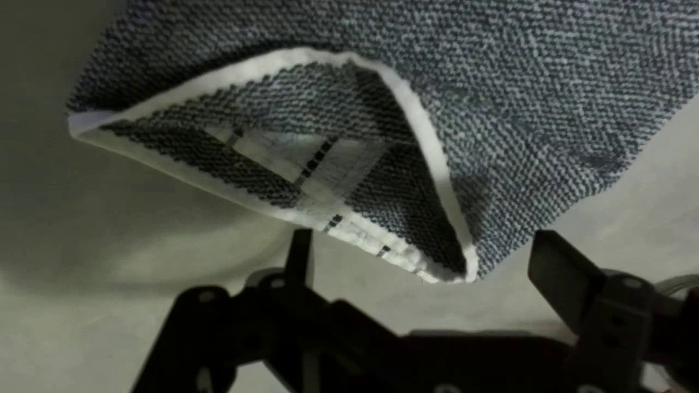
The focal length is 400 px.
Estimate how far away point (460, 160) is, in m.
0.189
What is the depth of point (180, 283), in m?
0.261
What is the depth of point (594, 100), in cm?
18.6
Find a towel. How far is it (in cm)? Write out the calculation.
Position in the image: (411, 124)
Endpoints: (83, 141), (647, 141)
Size in pixels = 647 - 83 = 564 px
Actual size ≈ 25.7 cm
Depth = focal length · actual size / size in pixels = 400 · 25.7 / 564 = 18.2 cm
